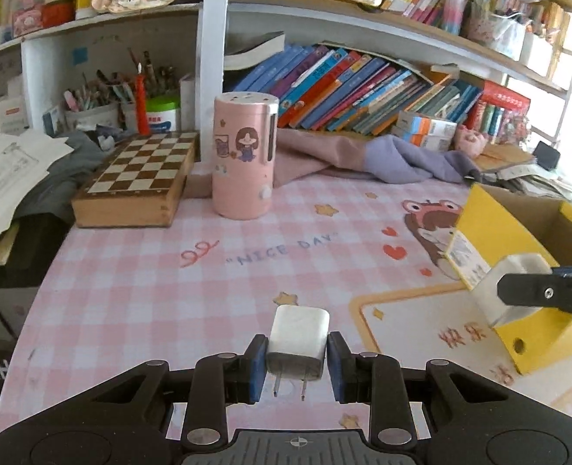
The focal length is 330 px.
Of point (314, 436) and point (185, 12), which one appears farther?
point (185, 12)

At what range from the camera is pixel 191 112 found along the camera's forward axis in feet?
2.052

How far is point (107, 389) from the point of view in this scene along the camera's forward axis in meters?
0.072

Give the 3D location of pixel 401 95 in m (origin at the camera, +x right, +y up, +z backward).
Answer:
(0.267, 0.330, -0.690)

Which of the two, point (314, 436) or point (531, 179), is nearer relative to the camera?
point (314, 436)

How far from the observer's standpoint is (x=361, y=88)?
66.9cm

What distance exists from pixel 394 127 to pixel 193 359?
2.155 feet

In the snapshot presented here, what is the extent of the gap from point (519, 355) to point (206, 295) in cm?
35.5

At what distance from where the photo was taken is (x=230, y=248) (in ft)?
1.327

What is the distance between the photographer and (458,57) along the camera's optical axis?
78.8cm

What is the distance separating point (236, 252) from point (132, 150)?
1.004 ft

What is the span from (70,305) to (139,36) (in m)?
0.720

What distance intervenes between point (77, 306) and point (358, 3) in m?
0.662

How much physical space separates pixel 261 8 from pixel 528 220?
637 mm

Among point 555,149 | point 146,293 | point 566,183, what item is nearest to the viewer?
point 146,293

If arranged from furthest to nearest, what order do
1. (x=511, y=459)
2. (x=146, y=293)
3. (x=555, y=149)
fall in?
(x=555, y=149)
(x=146, y=293)
(x=511, y=459)

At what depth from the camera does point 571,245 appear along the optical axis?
39.3 cm

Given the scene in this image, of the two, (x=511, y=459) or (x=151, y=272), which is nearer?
(x=511, y=459)

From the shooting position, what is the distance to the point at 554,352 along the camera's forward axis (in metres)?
0.248

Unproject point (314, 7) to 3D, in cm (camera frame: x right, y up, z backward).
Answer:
(5.0, 44.4, -52.9)

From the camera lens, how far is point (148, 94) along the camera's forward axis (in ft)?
2.221

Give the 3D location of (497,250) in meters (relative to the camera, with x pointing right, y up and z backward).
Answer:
(0.250, -0.016, -0.327)

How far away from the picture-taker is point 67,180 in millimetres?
418
